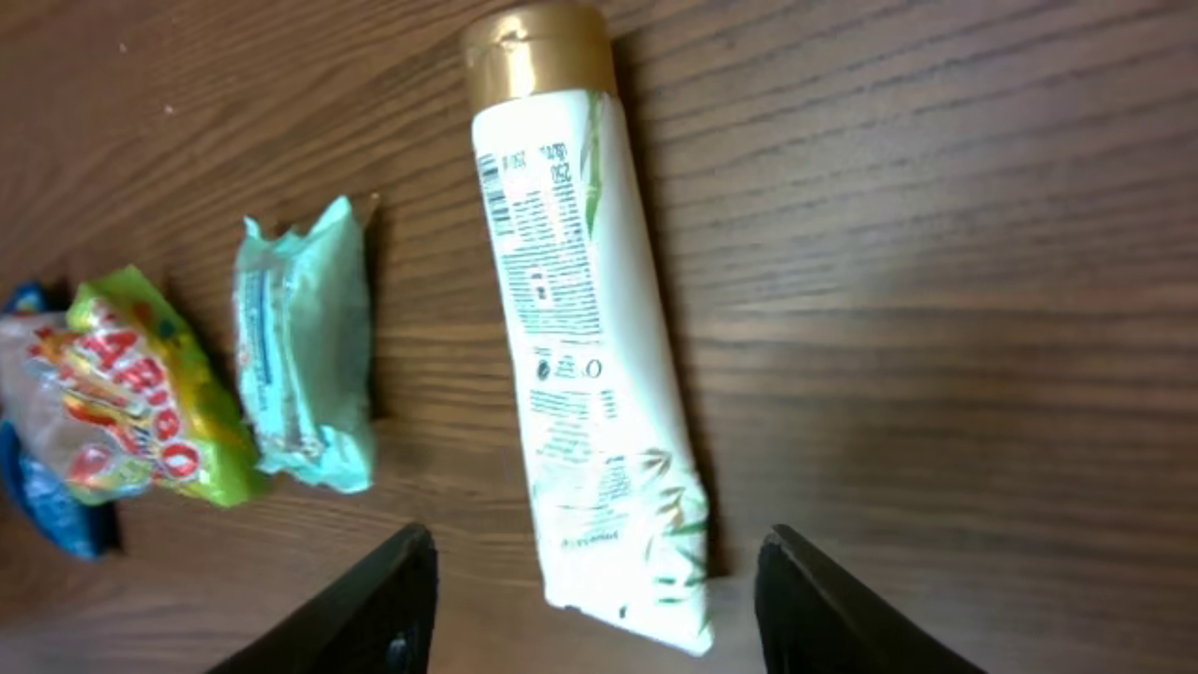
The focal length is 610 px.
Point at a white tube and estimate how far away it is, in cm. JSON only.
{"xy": [613, 478], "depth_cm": 20.3}
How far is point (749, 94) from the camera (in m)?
0.19
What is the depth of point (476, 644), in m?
0.27
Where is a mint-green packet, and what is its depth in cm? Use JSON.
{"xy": [302, 296], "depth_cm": 23.8}
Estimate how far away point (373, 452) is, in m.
0.25
